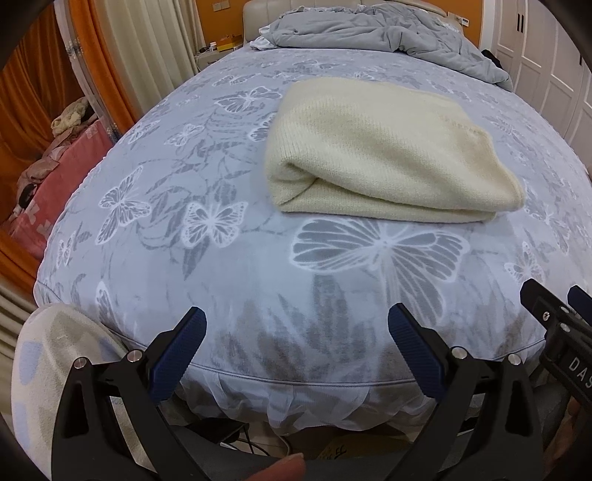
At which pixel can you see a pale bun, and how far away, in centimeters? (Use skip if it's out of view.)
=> skip
